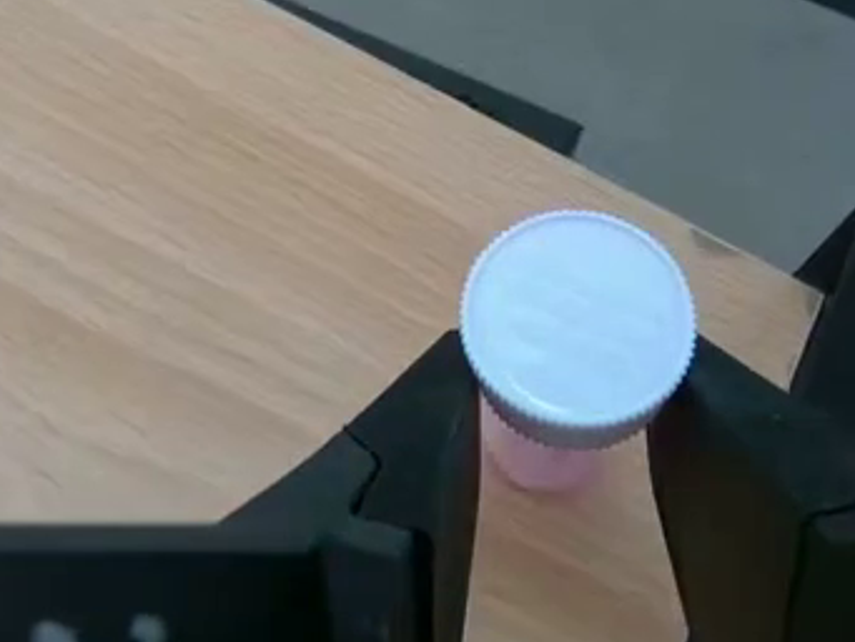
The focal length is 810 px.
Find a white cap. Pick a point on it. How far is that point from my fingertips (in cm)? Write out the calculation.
Where the fingertips would meet: pixel (558, 360), depth ≈ 10.9 cm
White cap: pixel (577, 317), depth ≈ 8.7 cm
Forward = object depth − fingertip depth = 8.7 − 10.9 = -2.2 cm
Right of the fingertips ≈ 0.0 cm
Down from the fingertips ≈ -0.8 cm
Distance = √(forward² + right² + down²) = √((-2.2)² + 0.0² + (-0.8)²) = 2.3 cm
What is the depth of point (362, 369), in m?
0.14
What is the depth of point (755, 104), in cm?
145.8
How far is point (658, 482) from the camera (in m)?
0.10
